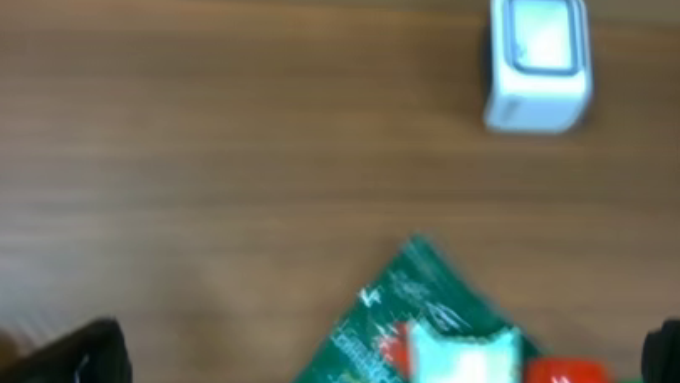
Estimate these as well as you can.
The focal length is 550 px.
To grasp the white barcode scanner, the jaws have to slide right.
To grasp the green package at (350, 380), the jaws have to slide left.
